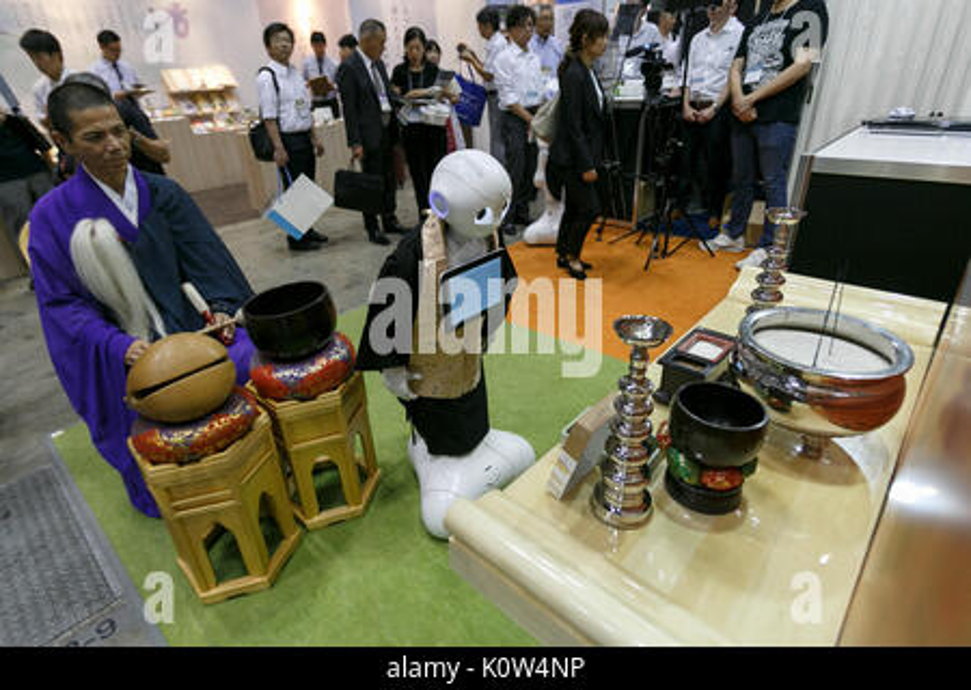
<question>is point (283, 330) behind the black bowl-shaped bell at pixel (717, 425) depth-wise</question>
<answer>Yes</answer>
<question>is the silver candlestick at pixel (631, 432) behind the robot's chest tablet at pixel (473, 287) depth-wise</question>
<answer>No</answer>
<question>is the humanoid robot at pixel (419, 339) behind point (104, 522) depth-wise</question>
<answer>No</answer>
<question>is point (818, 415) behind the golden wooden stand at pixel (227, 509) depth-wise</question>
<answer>No</answer>
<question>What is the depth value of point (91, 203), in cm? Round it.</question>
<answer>Roughly 200 cm.</answer>
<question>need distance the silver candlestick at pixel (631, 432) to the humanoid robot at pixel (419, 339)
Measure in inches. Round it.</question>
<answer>About 34 in, straight-line.</answer>
